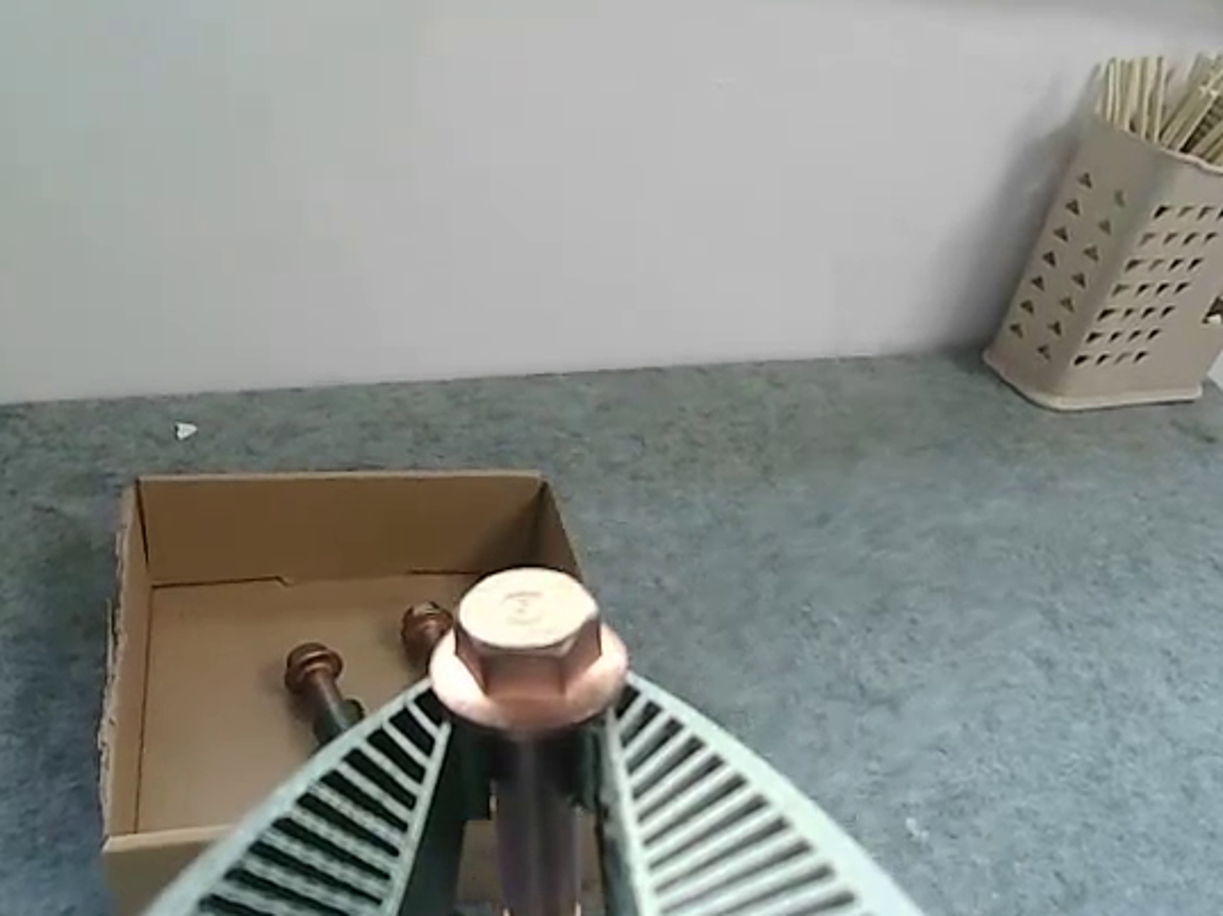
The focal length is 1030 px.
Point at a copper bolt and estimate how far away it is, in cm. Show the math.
Position in the image: (429, 620)
Edges: (406, 653), (438, 604)
Apparent size = √((438 - 406)² + (653 - 604)²) = 59 px
Real size ≈ 2.2 cm
Depth = focal length · real size / apparent size = 1030 · 2.2 / 59 = 38.4 cm
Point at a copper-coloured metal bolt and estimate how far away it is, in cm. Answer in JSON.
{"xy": [529, 664], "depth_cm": 11.5}
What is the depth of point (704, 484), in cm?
51.5
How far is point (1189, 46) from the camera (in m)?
0.585
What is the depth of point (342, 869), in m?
0.094
